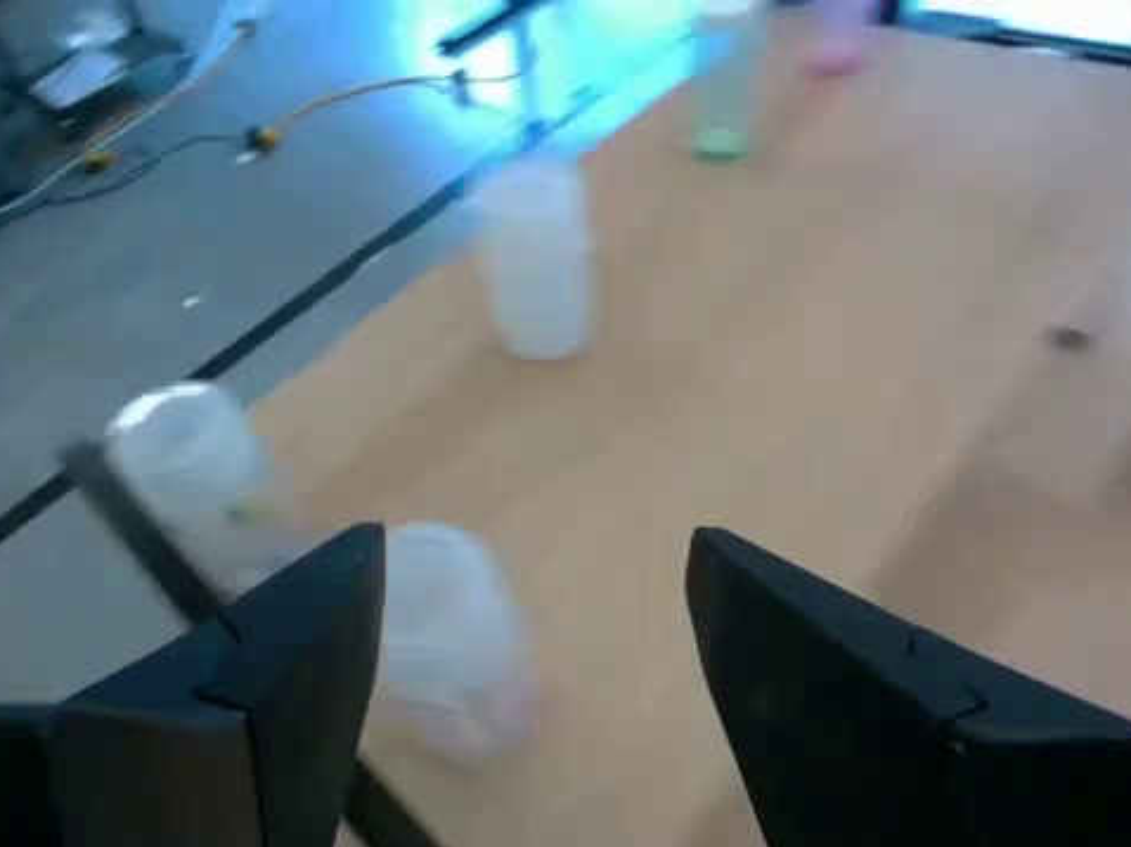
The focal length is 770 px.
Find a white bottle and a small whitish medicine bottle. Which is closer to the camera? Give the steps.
White bottle: pixel (528, 197), depth ≈ 22.8 cm
Small whitish medicine bottle: pixel (718, 46), depth ≈ 29.5 cm
Compare the depths: 22.8 < 29.5
Closer to the camera: white bottle
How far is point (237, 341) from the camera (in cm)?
183.6
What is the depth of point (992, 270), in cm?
25.6
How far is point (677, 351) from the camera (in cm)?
25.8
